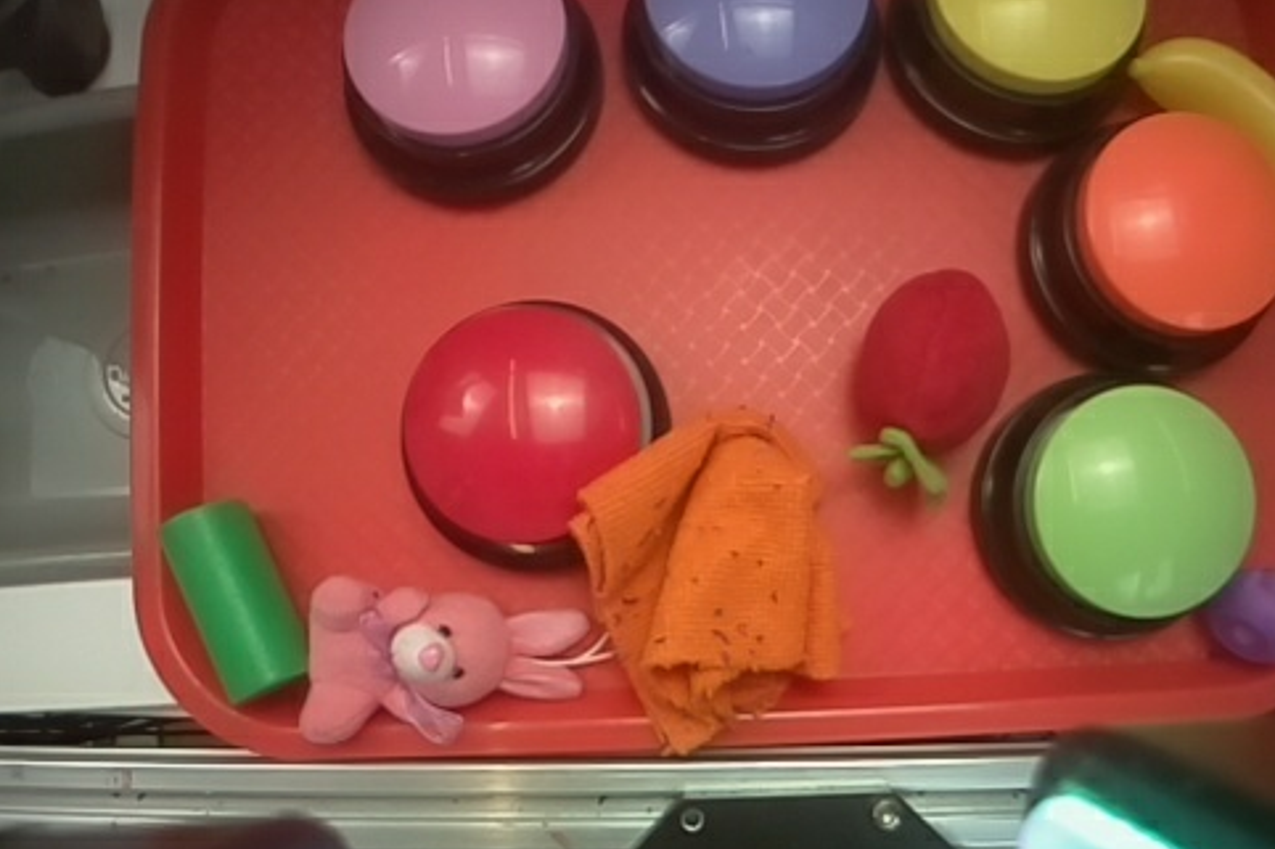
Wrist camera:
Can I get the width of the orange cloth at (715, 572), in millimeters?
71 mm
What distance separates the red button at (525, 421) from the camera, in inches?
9.9 in
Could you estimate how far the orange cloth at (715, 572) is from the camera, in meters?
0.244 m
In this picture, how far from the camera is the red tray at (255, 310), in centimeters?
28.7 cm
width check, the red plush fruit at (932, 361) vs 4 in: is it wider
no
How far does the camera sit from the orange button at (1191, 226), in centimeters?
25.6 cm
